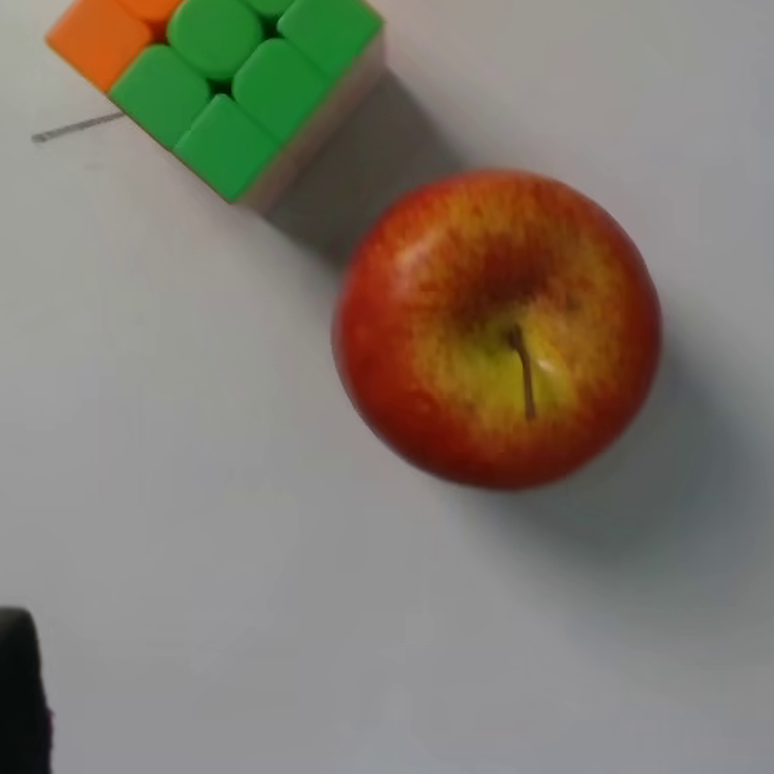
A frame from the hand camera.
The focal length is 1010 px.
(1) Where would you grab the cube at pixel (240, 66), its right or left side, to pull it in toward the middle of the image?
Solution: Right.
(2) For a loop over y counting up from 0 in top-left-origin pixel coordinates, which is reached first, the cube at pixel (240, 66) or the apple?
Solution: The cube.
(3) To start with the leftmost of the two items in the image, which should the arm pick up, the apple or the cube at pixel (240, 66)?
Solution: The cube.
